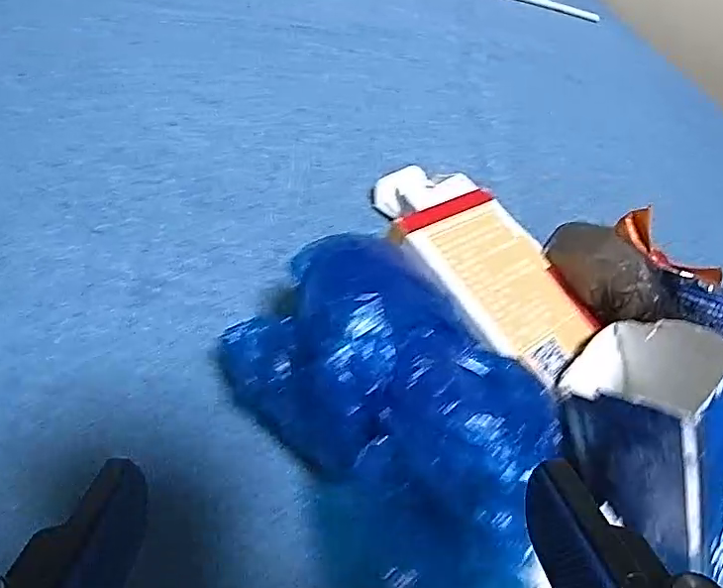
[request] depth from camera for the spot at pixel (99, 322)
Options: 135 millimetres | 198 millimetres
[reply] 198 millimetres
[request] What's the straight distance from the spot at pixel (710, 482) over to the spot at pixel (696, 381)?
Options: 28 millimetres | 3 millimetres | 6 millimetres | 13 millimetres
[reply] 28 millimetres
[request] What's the z-distance of the spot at pixel (710, 482) from the camera?
Options: 138 millimetres | 64 millimetres
[reply] 138 millimetres
[request] How far into the scene is the spot at pixel (696, 381), counting from the camera?
Options: 140 millimetres | 18 millimetres | 70 millimetres | 35 millimetres
[reply] 140 millimetres
